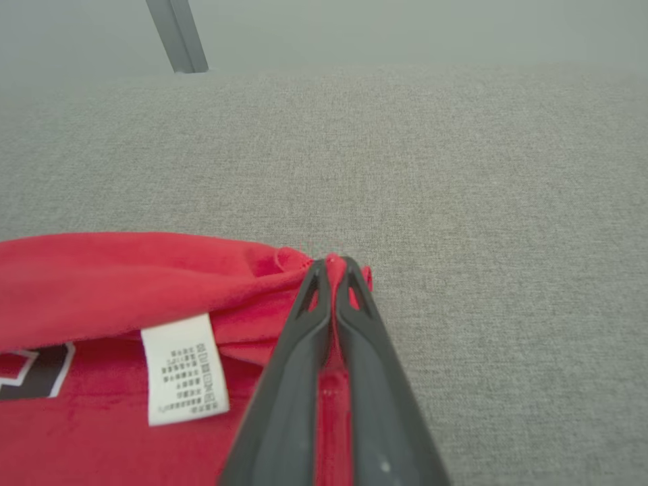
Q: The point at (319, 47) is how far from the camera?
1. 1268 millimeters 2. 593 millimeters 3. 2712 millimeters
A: 2
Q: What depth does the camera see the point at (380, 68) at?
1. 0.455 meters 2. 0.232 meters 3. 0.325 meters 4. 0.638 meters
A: 3
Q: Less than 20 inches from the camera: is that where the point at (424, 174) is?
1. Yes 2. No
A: 1
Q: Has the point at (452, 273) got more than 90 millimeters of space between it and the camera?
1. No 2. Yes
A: 2
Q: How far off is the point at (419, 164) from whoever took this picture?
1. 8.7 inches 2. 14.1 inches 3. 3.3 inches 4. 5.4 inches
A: 1
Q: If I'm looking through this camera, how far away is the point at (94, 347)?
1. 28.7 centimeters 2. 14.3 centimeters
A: 2
